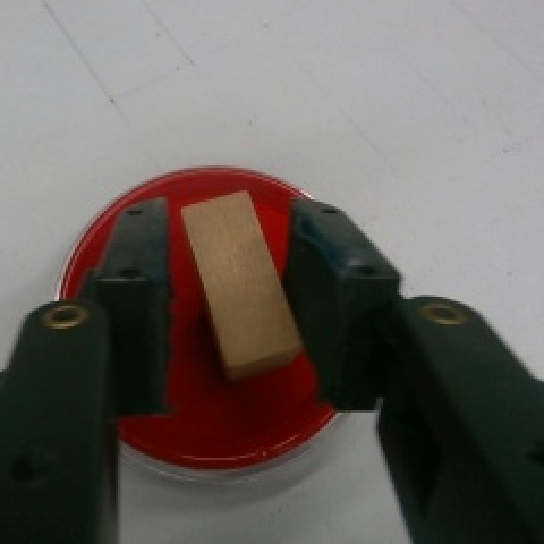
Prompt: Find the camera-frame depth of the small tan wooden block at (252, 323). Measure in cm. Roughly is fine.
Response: 10 centimetres

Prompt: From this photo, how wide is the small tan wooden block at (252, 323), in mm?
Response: 15 millimetres

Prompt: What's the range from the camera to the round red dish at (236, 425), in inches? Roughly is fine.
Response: 4 inches

